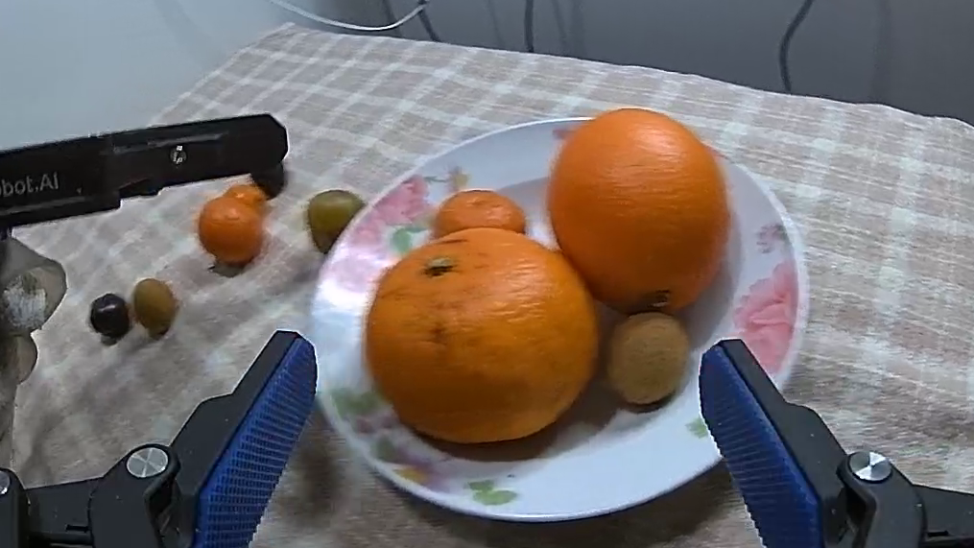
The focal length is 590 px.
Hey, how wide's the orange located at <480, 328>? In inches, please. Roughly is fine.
3 inches
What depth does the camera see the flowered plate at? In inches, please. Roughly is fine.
6 inches
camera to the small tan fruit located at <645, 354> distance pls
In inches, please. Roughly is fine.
7 inches
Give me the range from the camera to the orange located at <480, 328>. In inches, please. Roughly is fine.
6 inches
